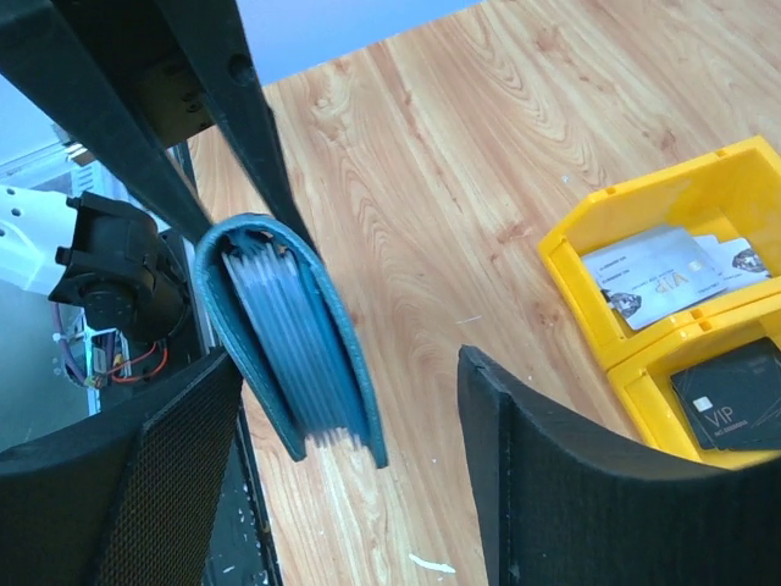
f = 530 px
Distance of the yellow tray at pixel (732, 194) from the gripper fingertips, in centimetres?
About 43.0 cm

